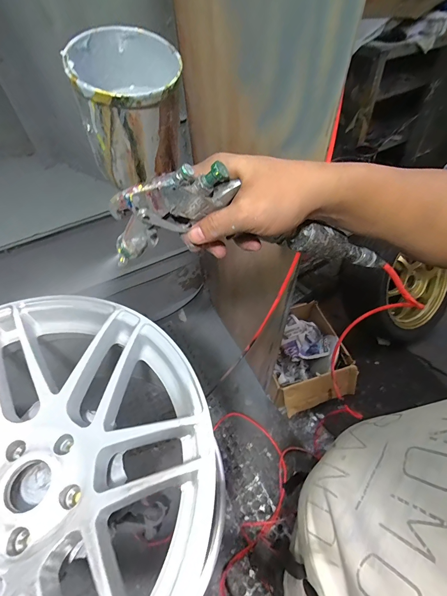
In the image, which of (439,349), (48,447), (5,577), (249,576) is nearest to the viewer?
(5,577)

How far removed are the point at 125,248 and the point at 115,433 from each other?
0.871 feet

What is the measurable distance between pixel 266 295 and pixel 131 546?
1.047m

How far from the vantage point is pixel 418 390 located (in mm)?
1441

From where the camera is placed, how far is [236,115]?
2.417ft

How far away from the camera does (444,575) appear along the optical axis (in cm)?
20.1

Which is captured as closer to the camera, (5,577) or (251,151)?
(5,577)

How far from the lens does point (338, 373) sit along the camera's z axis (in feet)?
3.944

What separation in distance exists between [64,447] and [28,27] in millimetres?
1056

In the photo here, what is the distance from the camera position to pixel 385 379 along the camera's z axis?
4.893ft

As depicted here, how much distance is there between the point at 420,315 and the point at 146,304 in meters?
1.371

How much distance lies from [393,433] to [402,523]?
103 millimetres

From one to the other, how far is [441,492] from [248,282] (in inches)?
34.20

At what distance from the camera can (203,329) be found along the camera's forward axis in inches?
67.92

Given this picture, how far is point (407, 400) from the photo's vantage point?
4.682 ft

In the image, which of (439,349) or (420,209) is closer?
(420,209)

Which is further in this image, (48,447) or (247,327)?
(247,327)

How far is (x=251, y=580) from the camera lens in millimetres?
1052

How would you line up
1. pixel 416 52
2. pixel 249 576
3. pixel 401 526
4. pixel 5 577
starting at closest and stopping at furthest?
pixel 401 526
pixel 5 577
pixel 249 576
pixel 416 52

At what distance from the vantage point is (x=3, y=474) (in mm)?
431

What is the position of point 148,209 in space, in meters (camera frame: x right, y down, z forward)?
(-0.064, -0.076, 0.263)

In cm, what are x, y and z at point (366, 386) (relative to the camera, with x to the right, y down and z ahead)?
(70.4, 43.5, 150.3)

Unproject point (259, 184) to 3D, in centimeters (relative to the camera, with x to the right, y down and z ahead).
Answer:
(2.8, -9.0, 24.2)
